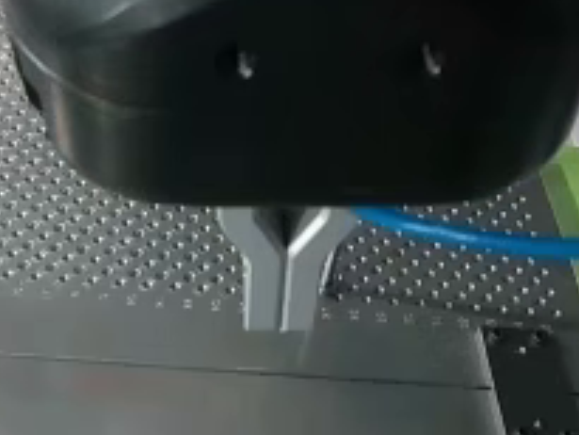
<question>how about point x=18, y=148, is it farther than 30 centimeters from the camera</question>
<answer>yes</answer>
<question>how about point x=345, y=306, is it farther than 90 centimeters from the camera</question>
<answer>no</answer>
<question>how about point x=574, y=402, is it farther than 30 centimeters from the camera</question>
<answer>yes</answer>
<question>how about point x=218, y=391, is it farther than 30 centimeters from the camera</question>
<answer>yes</answer>
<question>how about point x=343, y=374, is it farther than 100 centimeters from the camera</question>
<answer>no</answer>
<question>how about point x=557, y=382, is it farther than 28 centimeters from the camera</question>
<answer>yes</answer>
